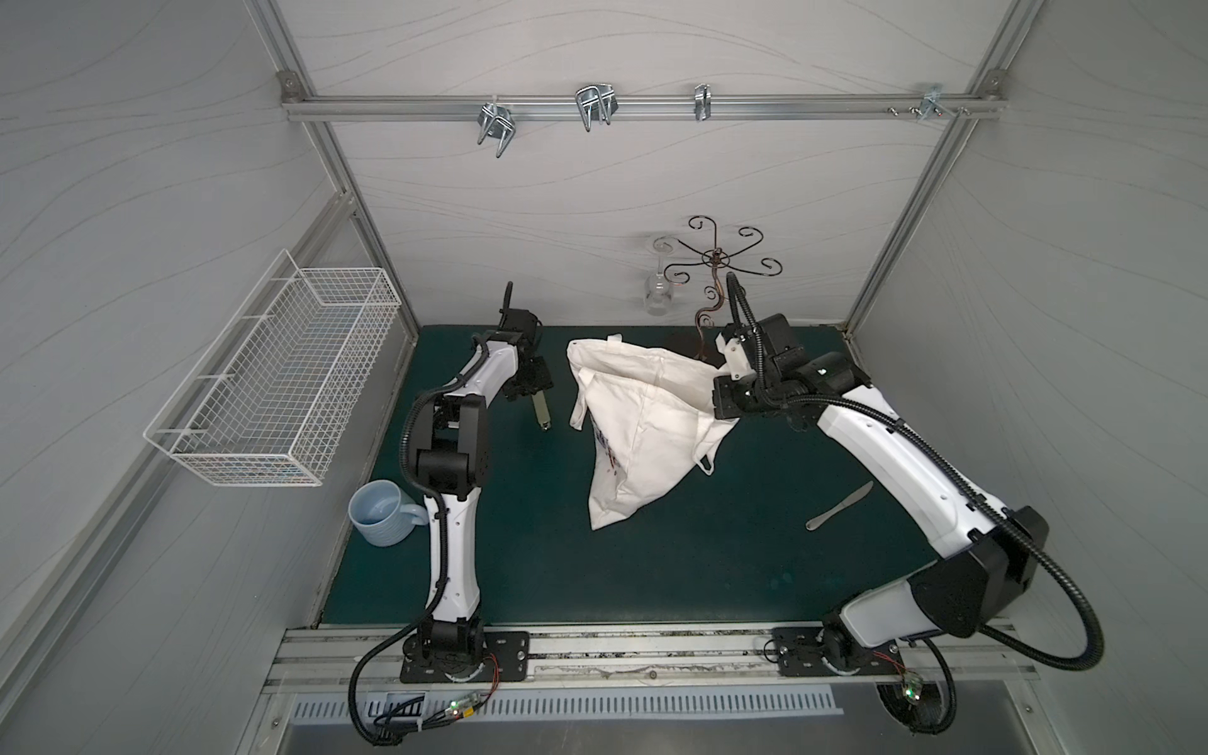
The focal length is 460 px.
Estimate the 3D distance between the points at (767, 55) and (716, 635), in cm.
99.1
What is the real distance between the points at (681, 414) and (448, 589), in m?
0.43
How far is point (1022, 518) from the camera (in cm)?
43.3
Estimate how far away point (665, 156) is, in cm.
91.5
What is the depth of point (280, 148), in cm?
78.4
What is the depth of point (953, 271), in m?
0.91
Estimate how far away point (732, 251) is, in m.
0.93
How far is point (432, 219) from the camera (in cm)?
101.5
